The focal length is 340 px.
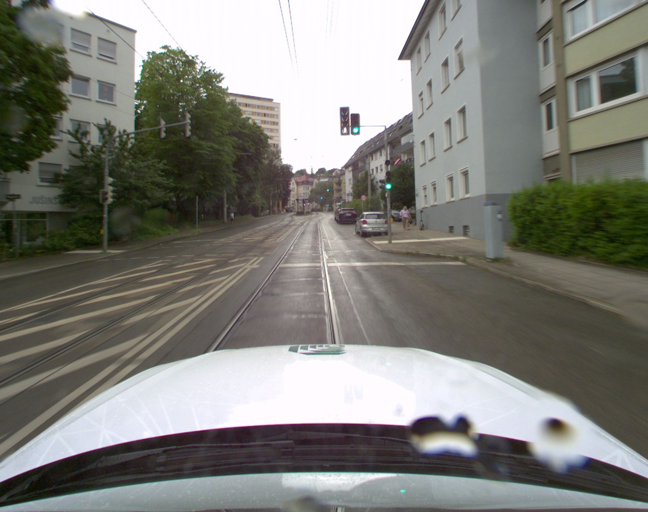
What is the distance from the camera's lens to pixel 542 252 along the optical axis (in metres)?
11.1

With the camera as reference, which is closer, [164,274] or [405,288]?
[405,288]

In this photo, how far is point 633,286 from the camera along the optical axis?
22.0 ft

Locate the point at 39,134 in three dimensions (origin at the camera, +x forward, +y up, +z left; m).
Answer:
(13.52, 5.01, 11.93)

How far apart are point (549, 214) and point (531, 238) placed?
46.8 inches

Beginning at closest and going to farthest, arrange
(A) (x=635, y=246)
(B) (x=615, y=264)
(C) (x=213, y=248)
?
(A) (x=635, y=246) → (B) (x=615, y=264) → (C) (x=213, y=248)

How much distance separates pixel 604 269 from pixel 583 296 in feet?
8.74

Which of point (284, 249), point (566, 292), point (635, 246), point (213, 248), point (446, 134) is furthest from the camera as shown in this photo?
point (446, 134)

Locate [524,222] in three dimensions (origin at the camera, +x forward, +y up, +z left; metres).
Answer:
(11.53, 1.13, -6.57)

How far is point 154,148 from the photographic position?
99.0 ft

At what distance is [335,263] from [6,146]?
13015mm

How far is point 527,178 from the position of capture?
48.6ft

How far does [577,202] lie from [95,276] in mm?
13730

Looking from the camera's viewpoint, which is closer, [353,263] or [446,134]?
[353,263]

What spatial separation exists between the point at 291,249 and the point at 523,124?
1136 centimetres

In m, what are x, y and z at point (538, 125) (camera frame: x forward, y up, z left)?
(14.63, 5.59, -9.21)

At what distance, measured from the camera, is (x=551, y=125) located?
14479mm

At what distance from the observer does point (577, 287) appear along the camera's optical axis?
6.94 m

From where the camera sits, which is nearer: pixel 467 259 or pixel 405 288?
pixel 405 288

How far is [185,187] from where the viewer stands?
102 ft

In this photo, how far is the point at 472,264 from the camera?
10.3 m

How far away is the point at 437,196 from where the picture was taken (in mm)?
20626

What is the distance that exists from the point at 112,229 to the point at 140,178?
11.1 ft
